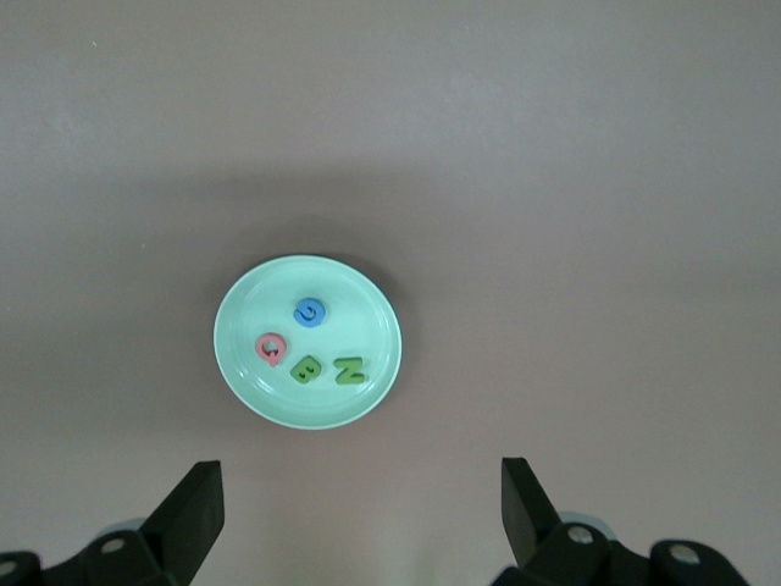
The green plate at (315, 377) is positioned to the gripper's left.
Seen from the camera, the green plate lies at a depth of 532 millimeters.
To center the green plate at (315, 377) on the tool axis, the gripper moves 73 millimeters to the left and 76 millimeters down.
